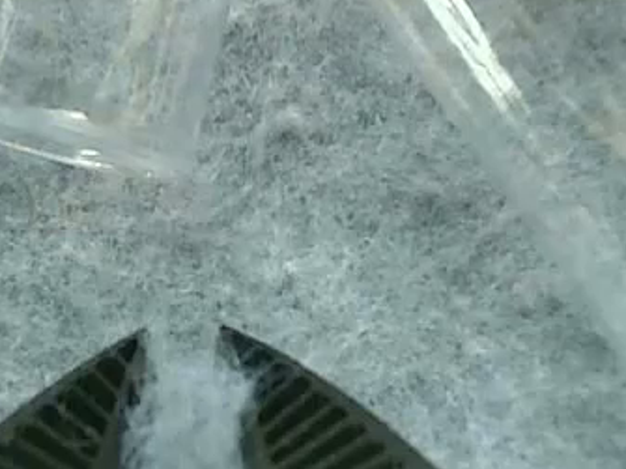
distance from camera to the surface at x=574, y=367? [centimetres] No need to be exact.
roughly 14 cm

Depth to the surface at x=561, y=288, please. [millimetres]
roughly 138 mm

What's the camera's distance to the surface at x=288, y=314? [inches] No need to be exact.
roughly 5 in

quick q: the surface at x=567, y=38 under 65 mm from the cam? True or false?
false

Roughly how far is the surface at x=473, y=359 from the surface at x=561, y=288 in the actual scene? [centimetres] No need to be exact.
roughly 2 cm

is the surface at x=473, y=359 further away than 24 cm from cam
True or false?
false

